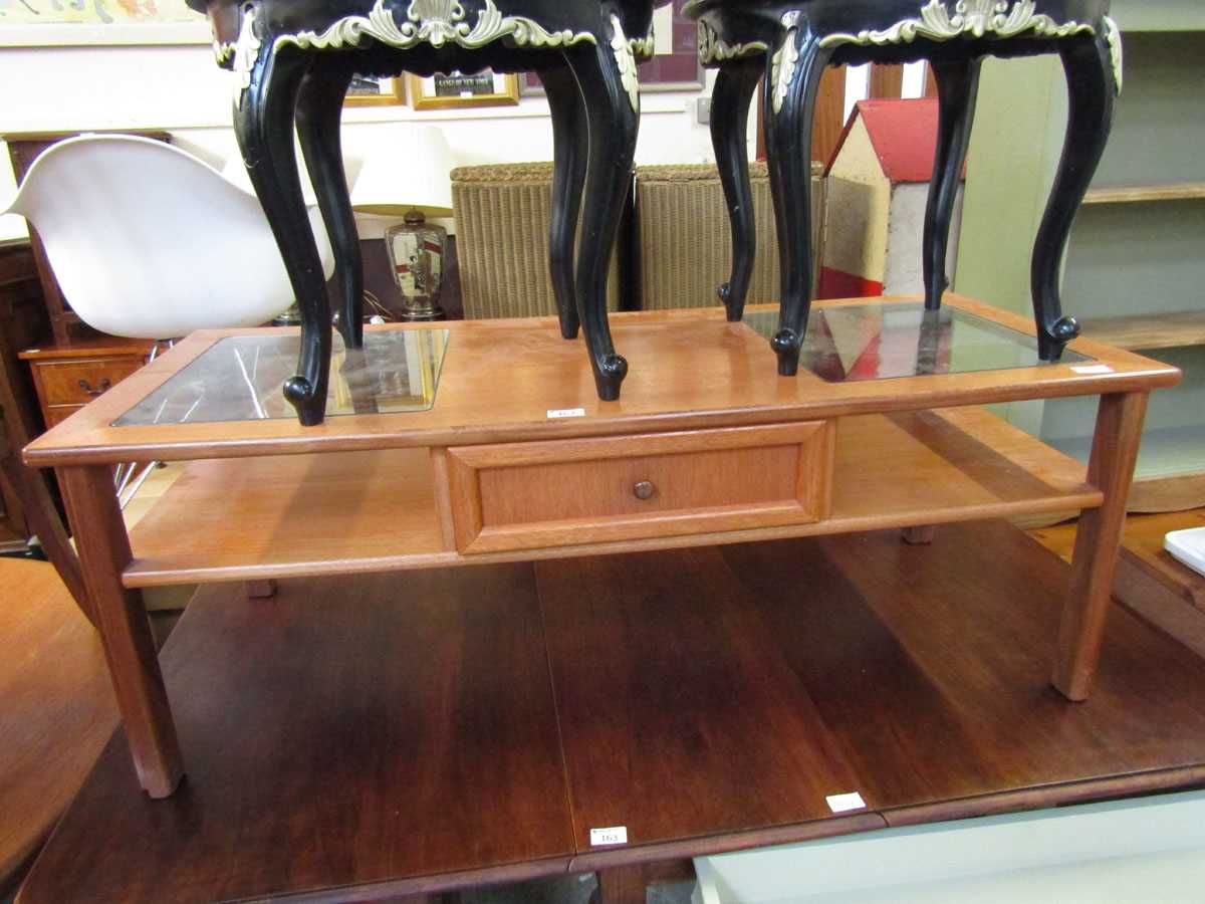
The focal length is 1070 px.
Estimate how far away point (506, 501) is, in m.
1.15
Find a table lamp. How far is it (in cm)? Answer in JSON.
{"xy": [412, 200], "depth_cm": 231.6}
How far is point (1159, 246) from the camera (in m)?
2.26
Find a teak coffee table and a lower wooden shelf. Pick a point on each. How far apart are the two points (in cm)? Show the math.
Teak coffee table: at (582, 457), depth: about 113.3 cm
Lower wooden shelf: at (412, 530), depth: about 119.3 cm
Gap in the image plane: about 20.7 cm
Depth gap = 119.3 - 113.3 = 6.0 cm
Total distance = sqrt(gap in the image plane^2 + depth gap^2) = sqrt(20.7^2 + 6.0^2) = 21.6 cm
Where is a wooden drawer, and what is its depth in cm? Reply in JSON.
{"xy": [637, 487], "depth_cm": 115.8}
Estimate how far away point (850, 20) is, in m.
1.14
